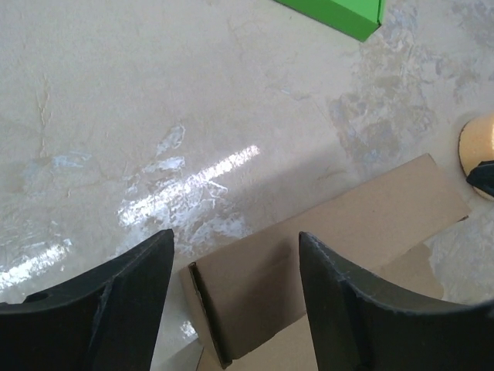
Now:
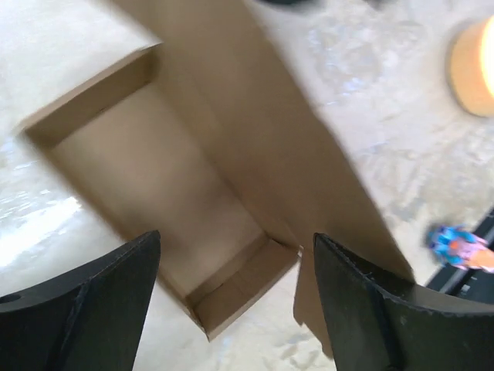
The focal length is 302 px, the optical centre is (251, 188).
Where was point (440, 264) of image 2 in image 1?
hidden
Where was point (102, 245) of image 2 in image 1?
hidden
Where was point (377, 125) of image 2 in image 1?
hidden
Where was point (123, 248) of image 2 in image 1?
on the gripper
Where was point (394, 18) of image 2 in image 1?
[409, 103]
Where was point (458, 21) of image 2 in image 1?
[465, 112]
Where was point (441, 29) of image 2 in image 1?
[450, 117]
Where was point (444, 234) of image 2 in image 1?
hidden
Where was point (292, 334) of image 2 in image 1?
out of view
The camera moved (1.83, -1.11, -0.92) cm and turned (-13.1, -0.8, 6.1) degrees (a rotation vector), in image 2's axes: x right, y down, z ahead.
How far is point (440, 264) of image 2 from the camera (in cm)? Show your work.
Same point in image 1: hidden, so can't triangulate
Depth ≈ 34.0 cm
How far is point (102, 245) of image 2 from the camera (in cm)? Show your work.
Same point in image 1: hidden, so can't triangulate
Depth ≈ 23.1 cm
